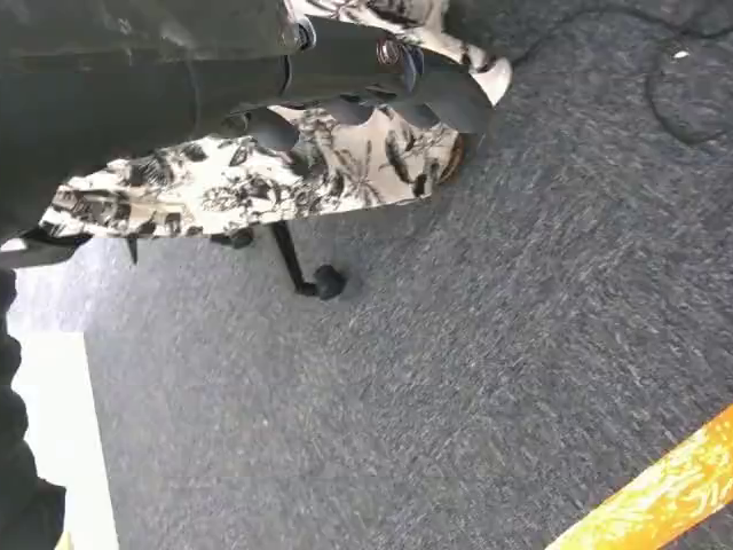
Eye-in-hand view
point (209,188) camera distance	19.4 inches
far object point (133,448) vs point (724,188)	point (133,448)
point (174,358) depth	43.8 inches
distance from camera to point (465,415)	21.5 inches
